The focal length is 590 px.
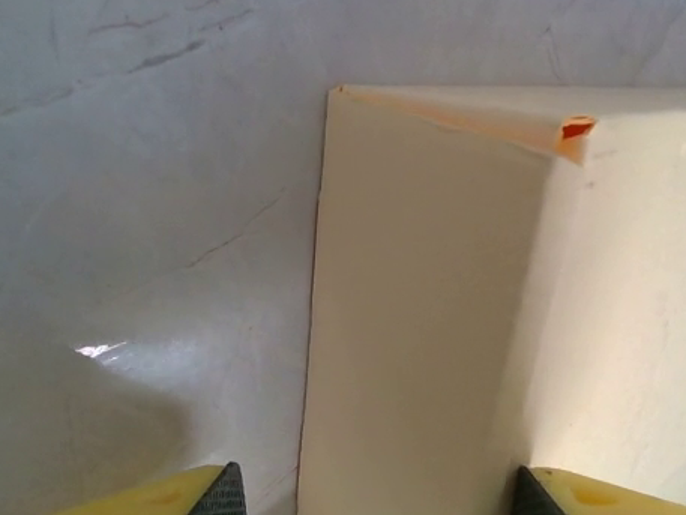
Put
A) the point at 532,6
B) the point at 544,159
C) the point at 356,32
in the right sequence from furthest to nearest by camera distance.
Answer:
the point at 532,6
the point at 356,32
the point at 544,159

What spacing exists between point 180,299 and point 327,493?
4.8 centimetres

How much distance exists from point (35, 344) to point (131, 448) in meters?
0.024

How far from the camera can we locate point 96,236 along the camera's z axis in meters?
0.075

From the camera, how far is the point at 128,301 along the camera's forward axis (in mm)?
81

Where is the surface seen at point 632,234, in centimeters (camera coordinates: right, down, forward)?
(4.1, -0.3, 8.1)

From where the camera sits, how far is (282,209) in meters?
0.092

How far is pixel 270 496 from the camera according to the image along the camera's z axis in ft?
0.376

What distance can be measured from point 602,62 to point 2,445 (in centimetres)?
14.0

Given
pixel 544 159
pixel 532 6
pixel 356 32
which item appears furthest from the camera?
pixel 532 6

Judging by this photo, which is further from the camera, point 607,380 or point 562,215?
point 607,380

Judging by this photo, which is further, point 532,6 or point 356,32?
point 532,6

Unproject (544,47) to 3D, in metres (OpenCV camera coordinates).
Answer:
(0.041, -0.043, 0.120)

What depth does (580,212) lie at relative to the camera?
0.069 metres

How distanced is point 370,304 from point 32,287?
0.144ft

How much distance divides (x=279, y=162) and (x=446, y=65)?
0.037 m

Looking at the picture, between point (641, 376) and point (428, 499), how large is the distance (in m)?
0.049

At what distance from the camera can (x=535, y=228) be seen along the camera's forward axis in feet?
0.208

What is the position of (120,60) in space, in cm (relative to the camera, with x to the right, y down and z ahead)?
(-2.5, -2.3, 6.9)

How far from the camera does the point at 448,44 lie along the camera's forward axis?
102mm

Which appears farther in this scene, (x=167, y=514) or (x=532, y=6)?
(x=532, y=6)

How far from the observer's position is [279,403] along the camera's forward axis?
107mm

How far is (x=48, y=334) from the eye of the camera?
0.075 meters
